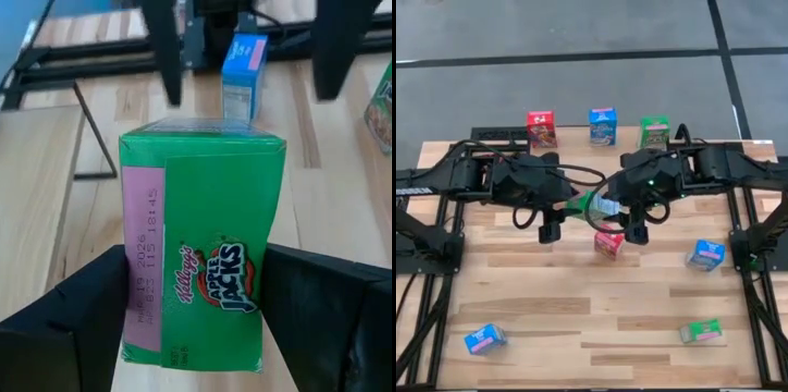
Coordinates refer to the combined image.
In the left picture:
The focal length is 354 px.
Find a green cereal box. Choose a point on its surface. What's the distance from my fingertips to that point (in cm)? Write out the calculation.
Where the fingertips would meet: pixel (189, 261), depth ≈ 11.0 cm
Green cereal box: pixel (203, 245), depth ≈ 9.4 cm
Forward = object depth - fingertip depth = 9.4 - 11.0 = -1.6 cm
Right of the fingertips ≈ 0.2 cm
Down from the fingertips ≈ -0.7 cm
Distance = √(forward² + right² + down²) = √((-1.6)² + 0.2² + (-0.7)²) = 1.8 cm
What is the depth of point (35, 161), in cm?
37.2
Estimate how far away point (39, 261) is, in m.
0.31
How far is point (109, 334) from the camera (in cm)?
8.0
